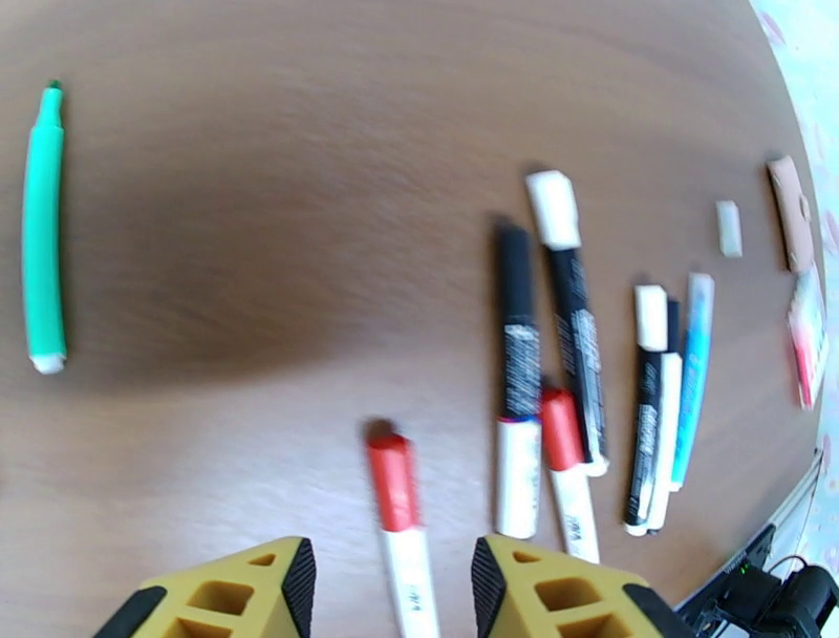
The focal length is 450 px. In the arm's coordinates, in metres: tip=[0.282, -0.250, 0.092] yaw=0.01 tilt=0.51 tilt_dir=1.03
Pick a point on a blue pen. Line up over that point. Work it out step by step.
Blue pen: at (701, 289)
Spot straight below the gripper: (342, 444)
Error right in the image ≈ 0.213 m
Error up in the image ≈ 0.069 m
Image right, in the arm's axes = (cos(yaw), sin(yaw)) = (cos(0.01), sin(0.01)) = (1.000, 0.010)
Image up, in the arm's axes = (-sin(yaw), cos(yaw)) = (-0.010, 1.000)
Move = error right × image right + error up × image up = 0.213 × (1.000, 0.010) + 0.069 × (-0.010, 1.000) = (0.212, 0.071) m
Target = tip + move = (0.282, -0.250) + (0.212, 0.071) = (0.494, -0.179) m
Distance to move = √(0.212² + 0.071²) = 0.224 m
Lined up before moving (within 0.02 m)? 0.224 ≥ 0.02, so no
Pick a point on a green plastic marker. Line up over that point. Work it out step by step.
Green plastic marker: at (42, 286)
Spot straight below the gripper: (342, 444)
Error right in the image ≈ -0.120 m
Error up in the image ≈ 0.063 m
Image right, in the arm's axes = (cos(yaw), sin(yaw)) = (cos(0.01), sin(0.01)) = (1.000, 0.010)
Image up, in the arm's axes = (-sin(yaw), cos(yaw)) = (-0.010, 1.000)
Move = error right × image right + error up × image up = -0.120 × (1.000, 0.010) + 0.063 × (-0.010, 1.000) = (-0.121, 0.062) m
Target = tip + move = (0.282, -0.250) + (-0.121, 0.062) = (0.161, -0.188) m
Distance to move = √((-0.121)² + 0.062²) = 0.136 m
Lined up before moving (within 0.02 m)? 0.136 ≥ 0.02, so no
